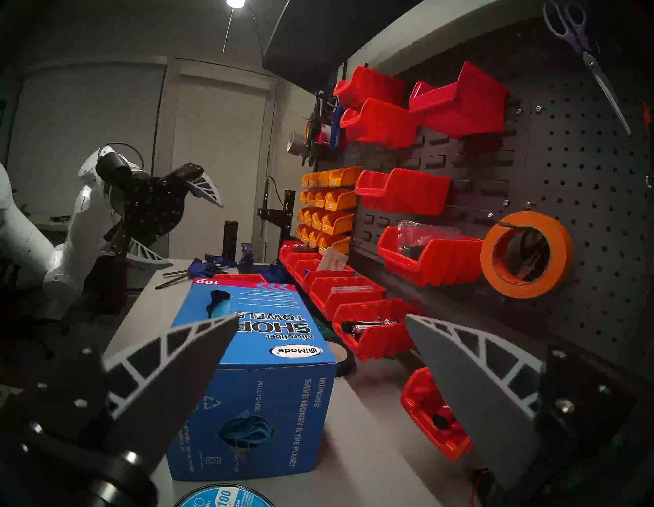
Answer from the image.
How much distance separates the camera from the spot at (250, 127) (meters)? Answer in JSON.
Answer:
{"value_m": 2.427}
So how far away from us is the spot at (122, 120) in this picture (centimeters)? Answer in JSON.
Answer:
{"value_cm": 197.1}
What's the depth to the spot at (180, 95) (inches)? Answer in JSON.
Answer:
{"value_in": 83.0}
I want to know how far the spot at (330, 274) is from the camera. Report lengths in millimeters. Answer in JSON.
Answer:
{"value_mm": 700}
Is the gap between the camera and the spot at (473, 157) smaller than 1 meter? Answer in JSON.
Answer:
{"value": true}
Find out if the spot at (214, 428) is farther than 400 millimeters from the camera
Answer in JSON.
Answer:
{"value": false}
